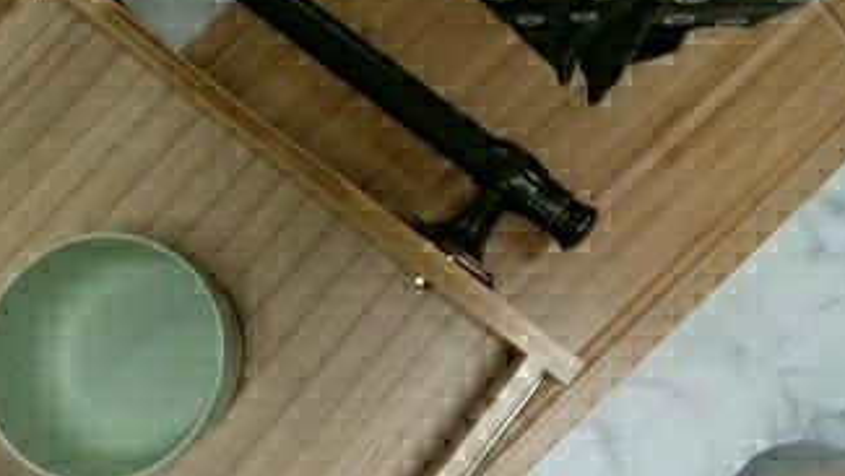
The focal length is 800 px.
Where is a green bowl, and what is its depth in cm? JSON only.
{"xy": [102, 355], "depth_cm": 41.0}
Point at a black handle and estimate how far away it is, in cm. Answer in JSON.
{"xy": [383, 76], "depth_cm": 37.3}
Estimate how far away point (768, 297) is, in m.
0.433
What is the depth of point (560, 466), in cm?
42.5
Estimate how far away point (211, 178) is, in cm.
42.7
